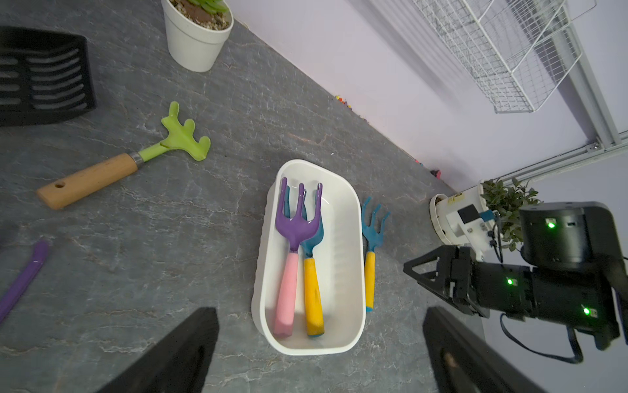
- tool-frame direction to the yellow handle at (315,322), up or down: down
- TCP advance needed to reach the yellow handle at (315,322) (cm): 14
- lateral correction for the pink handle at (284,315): left
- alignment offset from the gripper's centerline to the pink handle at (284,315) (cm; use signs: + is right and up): [-4, -18]
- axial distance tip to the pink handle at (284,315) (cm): 13
